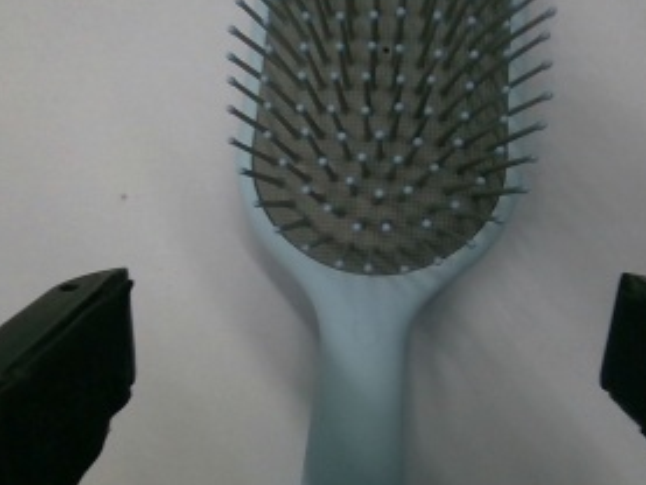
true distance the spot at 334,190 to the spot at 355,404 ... 2 inches
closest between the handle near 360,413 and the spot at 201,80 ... the handle near 360,413
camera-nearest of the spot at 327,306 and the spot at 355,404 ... the spot at 355,404
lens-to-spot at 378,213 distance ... 5 inches
